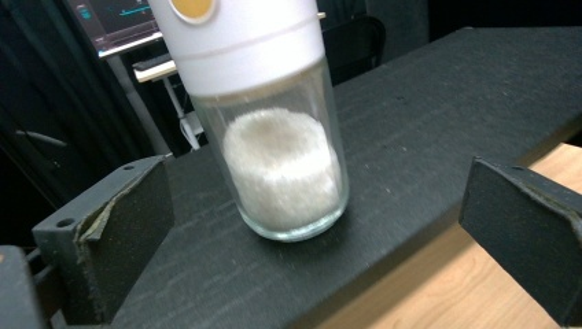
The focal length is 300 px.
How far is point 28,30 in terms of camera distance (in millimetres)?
1489

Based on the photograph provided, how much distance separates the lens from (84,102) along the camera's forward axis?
5.566 ft

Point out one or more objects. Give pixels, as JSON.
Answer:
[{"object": "jar", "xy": [273, 137]}]

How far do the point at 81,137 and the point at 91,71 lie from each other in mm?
387

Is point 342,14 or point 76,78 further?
point 342,14

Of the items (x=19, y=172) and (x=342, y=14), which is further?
(x=342, y=14)

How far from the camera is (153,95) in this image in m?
1.840

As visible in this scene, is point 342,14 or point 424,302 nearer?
point 424,302

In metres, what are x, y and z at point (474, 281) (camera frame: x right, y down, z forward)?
(0.172, 0.110, 0.278)

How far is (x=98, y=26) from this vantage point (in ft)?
5.313

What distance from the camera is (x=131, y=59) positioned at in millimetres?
1774

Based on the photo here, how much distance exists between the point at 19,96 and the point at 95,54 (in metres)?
0.422

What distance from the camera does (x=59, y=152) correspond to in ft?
5.136

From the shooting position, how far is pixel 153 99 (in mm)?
1848

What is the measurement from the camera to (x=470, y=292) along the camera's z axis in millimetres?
270

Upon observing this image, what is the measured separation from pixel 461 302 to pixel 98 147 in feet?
6.721

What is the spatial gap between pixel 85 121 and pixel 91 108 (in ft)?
0.260

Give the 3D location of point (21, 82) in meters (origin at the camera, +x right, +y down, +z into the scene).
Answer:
(-1.377, -0.419, 1.509)
